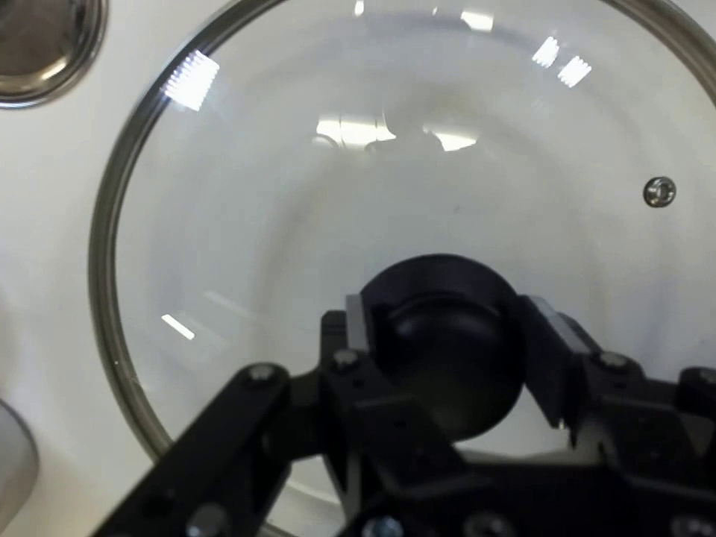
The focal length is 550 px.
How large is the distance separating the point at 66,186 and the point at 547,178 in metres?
0.22

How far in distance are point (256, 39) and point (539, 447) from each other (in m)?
0.24

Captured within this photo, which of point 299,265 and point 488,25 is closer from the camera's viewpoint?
point 488,25

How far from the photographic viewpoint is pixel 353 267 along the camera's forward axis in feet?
0.83

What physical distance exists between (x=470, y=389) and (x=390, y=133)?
126 mm

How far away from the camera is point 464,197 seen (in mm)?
245

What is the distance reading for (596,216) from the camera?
247 millimetres

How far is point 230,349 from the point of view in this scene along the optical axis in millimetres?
264

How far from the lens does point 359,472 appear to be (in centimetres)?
10.0

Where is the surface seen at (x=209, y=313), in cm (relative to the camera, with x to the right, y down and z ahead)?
(-7.1, 2.2, 25.9)

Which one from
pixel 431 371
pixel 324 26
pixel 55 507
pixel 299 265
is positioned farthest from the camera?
pixel 55 507

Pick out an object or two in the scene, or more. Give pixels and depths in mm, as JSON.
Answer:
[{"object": "dark knob", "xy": [452, 380], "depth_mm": 153}]

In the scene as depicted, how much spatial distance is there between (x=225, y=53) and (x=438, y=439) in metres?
0.19

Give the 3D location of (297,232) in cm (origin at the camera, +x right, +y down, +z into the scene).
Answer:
(-2.8, -1.7, 24.9)

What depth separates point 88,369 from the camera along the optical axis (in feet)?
0.89

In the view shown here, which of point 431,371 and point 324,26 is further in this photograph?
point 324,26

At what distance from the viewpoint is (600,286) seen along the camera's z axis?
257 millimetres

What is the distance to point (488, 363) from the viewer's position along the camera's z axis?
152 millimetres
